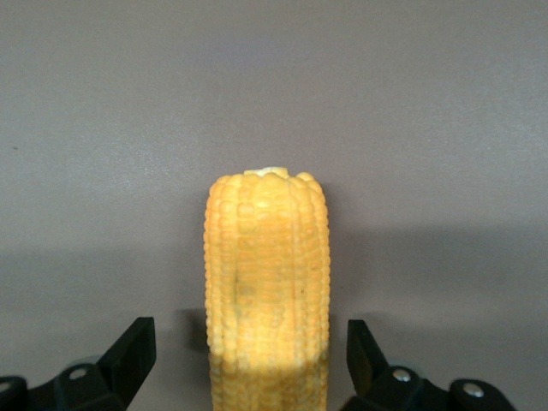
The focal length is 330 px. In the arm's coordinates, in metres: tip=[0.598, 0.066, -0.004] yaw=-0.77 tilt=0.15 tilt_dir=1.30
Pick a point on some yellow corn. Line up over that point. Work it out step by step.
Yellow corn: at (267, 266)
Going straight down, the gripper lands at: (254, 327)
Gap right in the image ~ 0.011 m
Gap up in the image ~ 0.037 m
Image right, in the arm's axes = (cos(yaw), sin(yaw)) = (cos(-0.77), sin(-0.77)) = (0.718, -0.696)
Image up, in the arm's axes = (-sin(yaw), cos(yaw)) = (0.696, 0.718)
Move = gap right * image right + gap up * image up = 0.011 * (0.718, -0.696) + 0.037 * (0.696, 0.718) = (0.034, 0.019) m
New position = tip + move = (0.598, 0.066) + (0.034, 0.019) = (0.632, 0.085) m
Distance to move = sqrt(0.034**2 + 0.019**2) = 0.039 m
Lined up before the move (within 0.02 m)? 0.039 >= 0.02, so no
